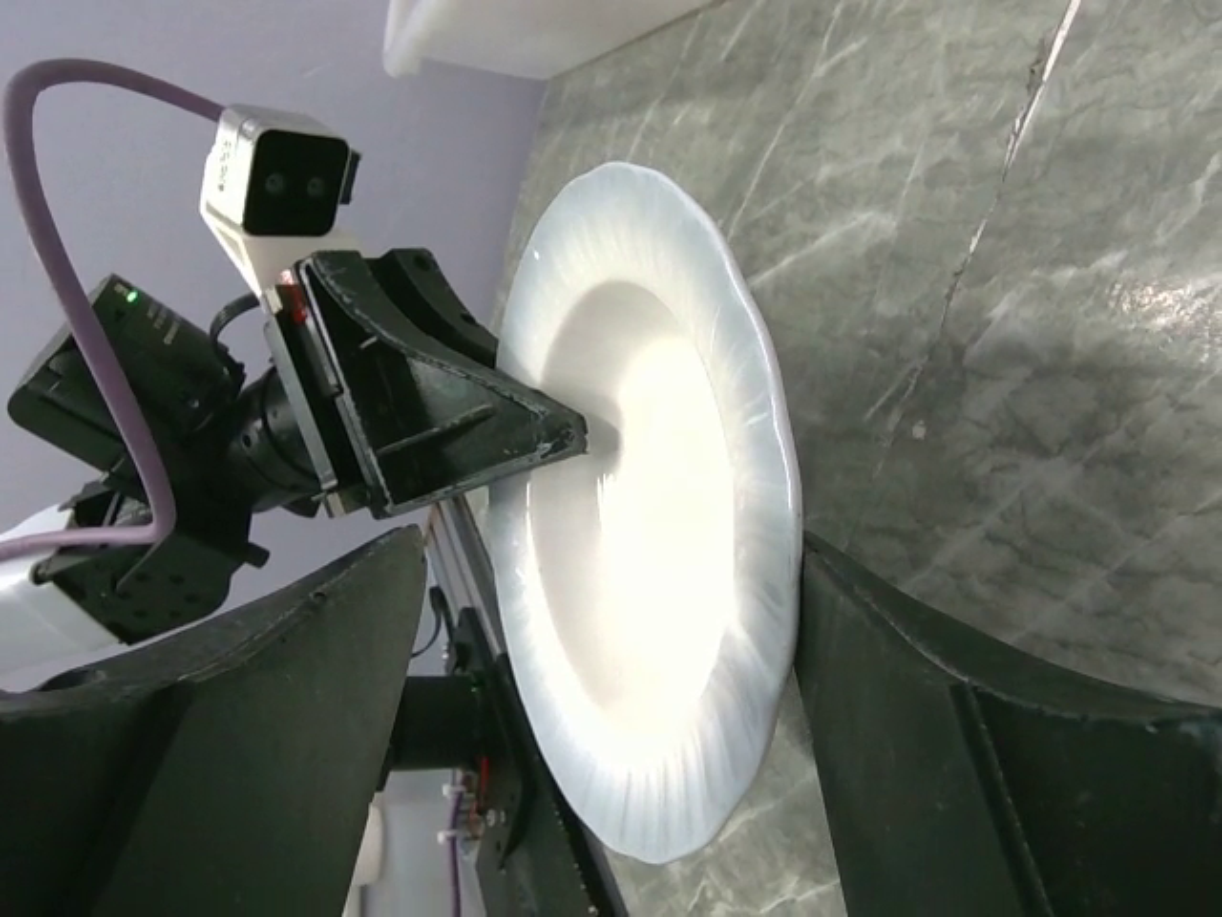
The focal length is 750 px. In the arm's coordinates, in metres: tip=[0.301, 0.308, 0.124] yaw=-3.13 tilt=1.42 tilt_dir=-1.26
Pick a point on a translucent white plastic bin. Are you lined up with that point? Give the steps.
Translucent white plastic bin: pixel (537, 39)
Where the gripper would land if it went straight down: (989, 592)
Gap right in the picture ≈ -0.203 m
Gap up in the picture ≈ 0.374 m
Picture right, in the arm's axes = (cos(yaw), sin(yaw)) = (cos(-3.13), sin(-3.13)) = (-1.000, -0.012)
Picture up, in the arm's axes = (-sin(yaw), cos(yaw)) = (0.012, -1.000)
Move = gap right · picture right + gap up · picture up = -0.203 · (-1.000, -0.012) + 0.374 · (0.012, -1.000) = (0.207, -0.372) m
Goal = tip + move = (0.301, 0.308) + (0.207, -0.372) = (0.508, -0.064) m
Length of the move = √(0.207² + (-0.372)²) = 0.426 m
Lined up (within 0.02 m)? 0.426 ≥ 0.02, so no
